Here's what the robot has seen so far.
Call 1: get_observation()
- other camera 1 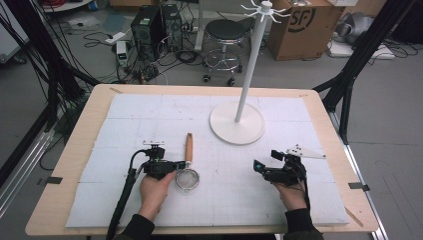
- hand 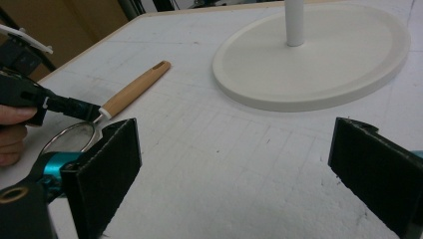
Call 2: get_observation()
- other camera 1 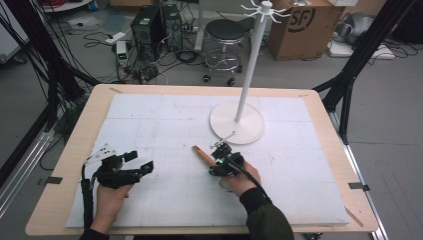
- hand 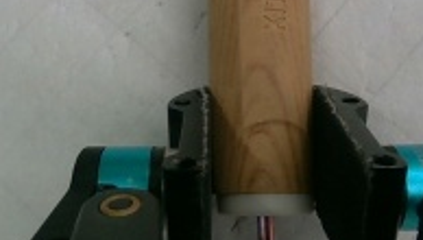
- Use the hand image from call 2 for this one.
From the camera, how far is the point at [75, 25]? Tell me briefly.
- It's 12.0 centimetres away.
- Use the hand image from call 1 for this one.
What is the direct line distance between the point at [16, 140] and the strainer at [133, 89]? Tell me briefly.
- The distance is about 14.9 centimetres.
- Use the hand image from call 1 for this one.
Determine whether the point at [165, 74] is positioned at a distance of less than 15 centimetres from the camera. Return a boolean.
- false
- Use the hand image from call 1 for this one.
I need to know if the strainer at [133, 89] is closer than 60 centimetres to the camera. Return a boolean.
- true
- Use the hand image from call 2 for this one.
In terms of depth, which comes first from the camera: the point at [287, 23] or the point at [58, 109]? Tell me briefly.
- The closer one is the point at [287, 23].
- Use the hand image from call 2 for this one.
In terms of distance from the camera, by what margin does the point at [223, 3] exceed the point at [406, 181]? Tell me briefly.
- Around 2.4 centimetres deeper.
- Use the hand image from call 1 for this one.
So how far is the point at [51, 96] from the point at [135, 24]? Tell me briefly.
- Looks like 40.9 centimetres.
